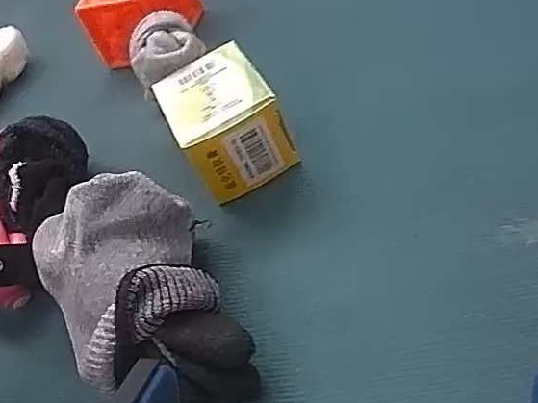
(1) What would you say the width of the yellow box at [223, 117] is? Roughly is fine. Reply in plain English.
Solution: In reality, the yellow box at [223, 117] is 2 in wide.
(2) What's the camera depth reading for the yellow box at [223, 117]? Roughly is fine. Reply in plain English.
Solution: In this image, the depth of the yellow box at [223, 117] is roughly 10 in.
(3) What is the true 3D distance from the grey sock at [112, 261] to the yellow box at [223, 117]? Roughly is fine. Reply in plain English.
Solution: The distance separating the grey sock at [112, 261] and the yellow box at [223, 117] is roughly 3 in.
